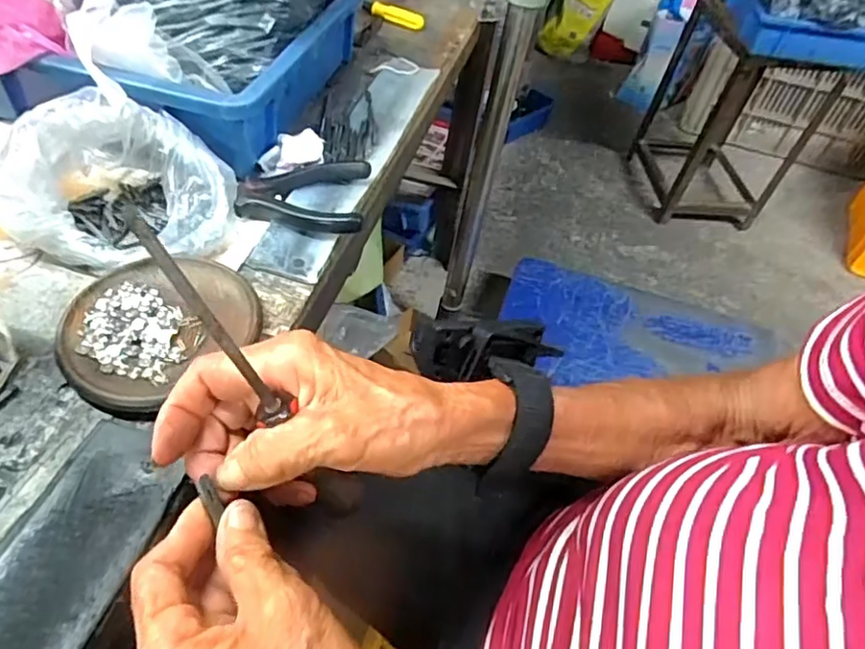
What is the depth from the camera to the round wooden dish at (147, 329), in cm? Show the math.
Edges: (78, 395), (240, 274)
Physical size across the line of sight ≈ 12.1 cm
Size in pixels = √((240 − 78)² + (395 − 274)²) = 202 px
Focal length ≈ 600 px
Distance from the camera = focal length × physical size / size in pixels = 600 × 12.1 / 202 = 35.9 cm
